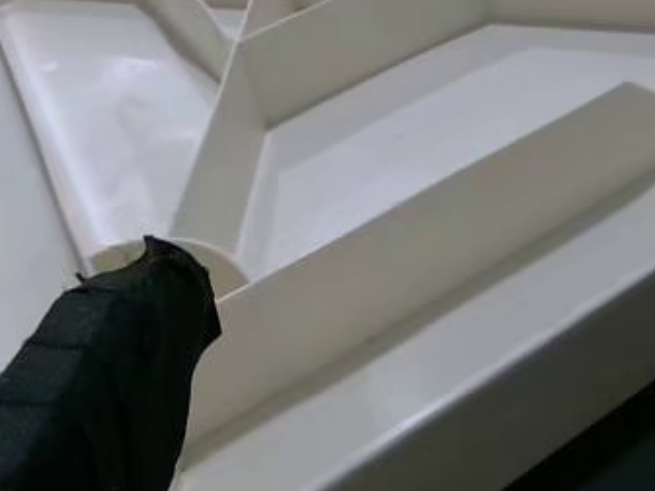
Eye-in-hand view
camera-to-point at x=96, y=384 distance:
0.074 meters
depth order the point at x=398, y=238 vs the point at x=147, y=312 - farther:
The point at x=398, y=238
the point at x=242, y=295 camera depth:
0.145 meters
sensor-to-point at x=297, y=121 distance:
0.231 meters
